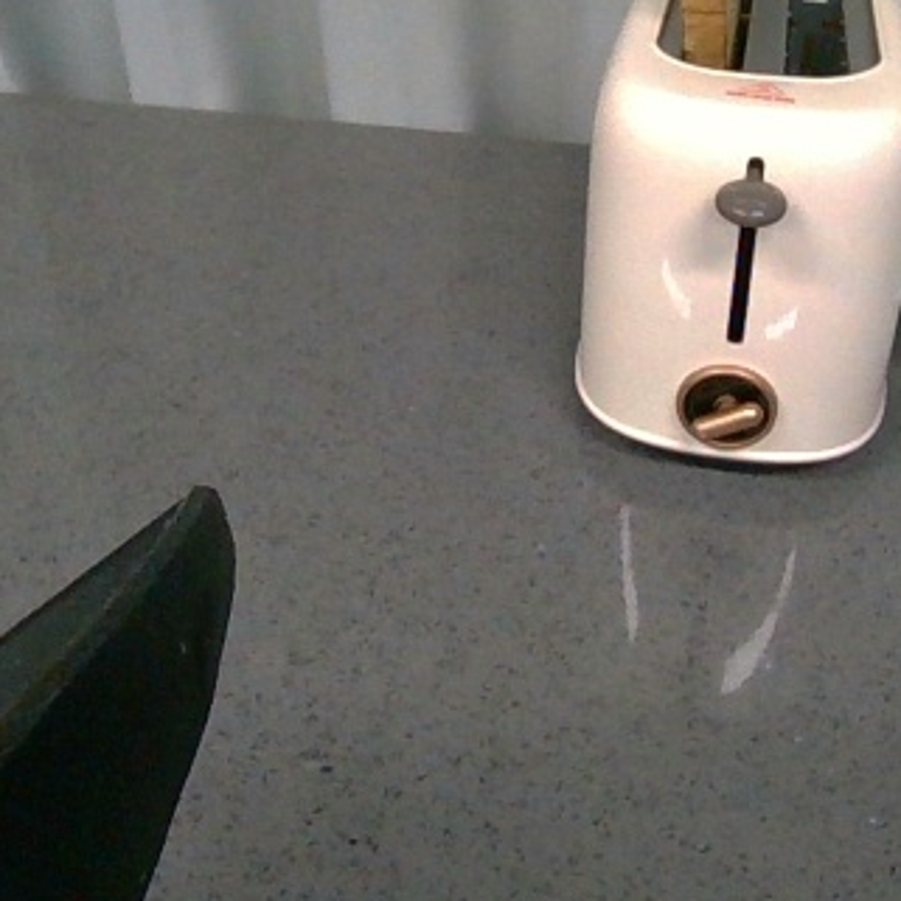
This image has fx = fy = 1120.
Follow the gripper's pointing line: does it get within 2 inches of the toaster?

No.

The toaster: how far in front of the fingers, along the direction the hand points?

I'd say 10.5 inches.

